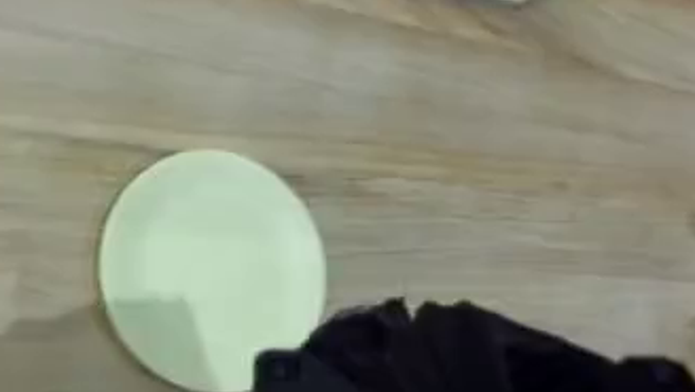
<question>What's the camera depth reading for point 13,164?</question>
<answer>318 millimetres</answer>
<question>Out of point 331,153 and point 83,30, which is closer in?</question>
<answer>point 83,30</answer>
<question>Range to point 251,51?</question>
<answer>398 millimetres</answer>
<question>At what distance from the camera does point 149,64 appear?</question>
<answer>364 millimetres</answer>
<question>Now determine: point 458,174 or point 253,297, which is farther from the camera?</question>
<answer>point 458,174</answer>
